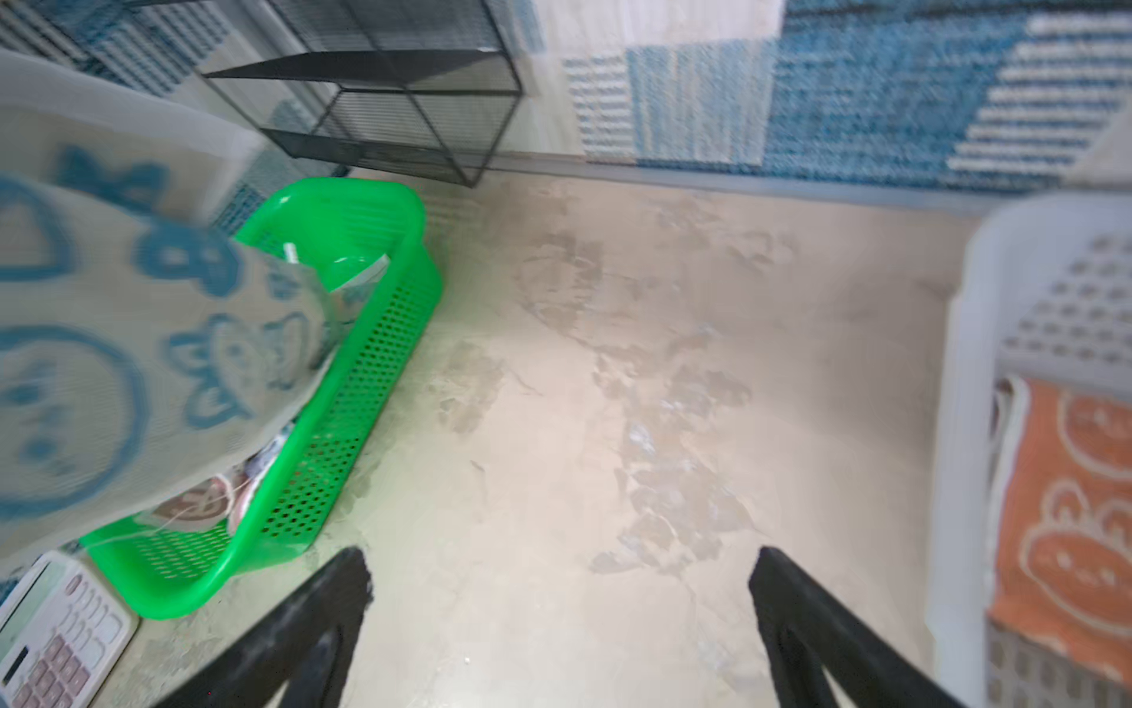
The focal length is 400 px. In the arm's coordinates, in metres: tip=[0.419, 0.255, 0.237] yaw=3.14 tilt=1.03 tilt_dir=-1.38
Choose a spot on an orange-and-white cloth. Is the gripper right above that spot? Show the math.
Orange-and-white cloth: at (1032, 505)
Where the gripper would land: (654, 590)
Error right in the image ≈ 0.207 m
Error up in the image ≈ 0.033 m
Image right, in the arm's axes = (cos(yaw), sin(yaw)) = (cos(3.14), sin(3.14)) = (-1.000, 0.002)
Image up, in the arm's axes = (-sin(yaw), cos(yaw)) = (-0.002, -1.000)
Move = error right × image right + error up × image up = 0.207 × (-1.000, 0.002) + 0.033 × (-0.002, -1.000) = (-0.207, -0.033) m
New position = tip + move = (0.419, 0.255) + (-0.207, -0.033) = (0.212, 0.222) m
Length of the move = √((-0.207)² + (-0.033)²) = 0.210 m
Lined up (within 0.02 m)? 0.210 ≥ 0.02, so no
